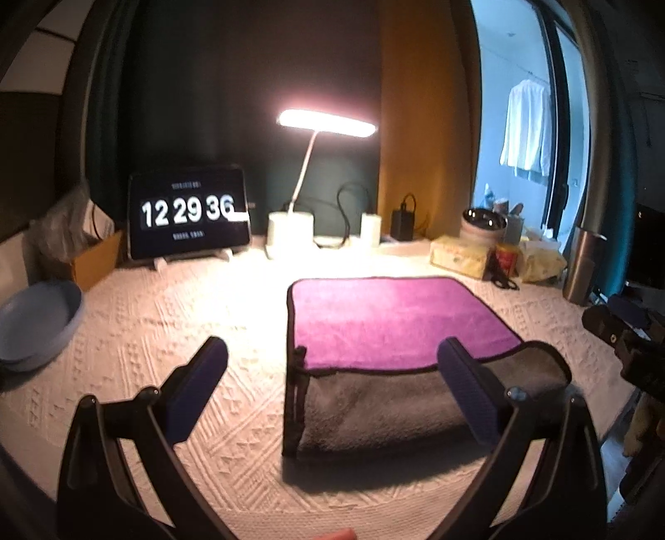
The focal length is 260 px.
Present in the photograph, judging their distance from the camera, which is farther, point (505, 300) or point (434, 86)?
point (434, 86)

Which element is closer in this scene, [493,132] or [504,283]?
[504,283]

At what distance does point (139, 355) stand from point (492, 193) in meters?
0.800

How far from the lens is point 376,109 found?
1.560ft

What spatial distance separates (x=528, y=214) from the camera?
1.775 metres

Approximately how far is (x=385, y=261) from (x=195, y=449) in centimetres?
45.2

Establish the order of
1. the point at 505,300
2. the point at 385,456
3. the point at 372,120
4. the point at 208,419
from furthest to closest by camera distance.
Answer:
the point at 372,120 → the point at 505,300 → the point at 208,419 → the point at 385,456

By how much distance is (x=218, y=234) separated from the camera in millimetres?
452

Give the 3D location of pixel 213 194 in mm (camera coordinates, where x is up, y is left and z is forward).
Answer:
(147, 232, 453)

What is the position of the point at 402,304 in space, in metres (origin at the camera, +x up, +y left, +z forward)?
(-0.050, -0.101, 0.344)

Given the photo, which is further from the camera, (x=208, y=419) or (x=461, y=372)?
(x=208, y=419)

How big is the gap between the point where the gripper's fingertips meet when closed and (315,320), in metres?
0.170

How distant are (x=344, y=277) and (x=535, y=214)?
6.994ft

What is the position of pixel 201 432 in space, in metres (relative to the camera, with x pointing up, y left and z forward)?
(-0.125, 0.098, 0.146)

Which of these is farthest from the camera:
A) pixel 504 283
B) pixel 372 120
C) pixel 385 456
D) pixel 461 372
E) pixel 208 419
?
pixel 372 120

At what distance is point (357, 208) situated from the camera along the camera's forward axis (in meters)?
0.561

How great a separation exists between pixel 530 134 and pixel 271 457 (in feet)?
7.160

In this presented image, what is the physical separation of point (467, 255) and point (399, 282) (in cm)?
16.1

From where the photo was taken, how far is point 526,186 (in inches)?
68.73

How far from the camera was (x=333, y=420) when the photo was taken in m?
0.154

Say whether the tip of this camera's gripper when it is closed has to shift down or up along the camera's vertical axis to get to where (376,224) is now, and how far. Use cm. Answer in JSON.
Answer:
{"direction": "up", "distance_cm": 12.2}

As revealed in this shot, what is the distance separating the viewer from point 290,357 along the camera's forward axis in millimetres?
236

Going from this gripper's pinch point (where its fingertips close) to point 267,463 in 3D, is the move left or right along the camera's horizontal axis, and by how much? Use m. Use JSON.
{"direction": "left", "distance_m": 0.043}

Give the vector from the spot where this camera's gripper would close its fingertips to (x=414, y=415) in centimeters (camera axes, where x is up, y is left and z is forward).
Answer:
(-7.5, -6.3, 2.9)

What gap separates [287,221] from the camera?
1.580 ft

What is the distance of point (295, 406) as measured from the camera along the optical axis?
0.172 meters

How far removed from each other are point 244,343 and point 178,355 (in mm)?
73
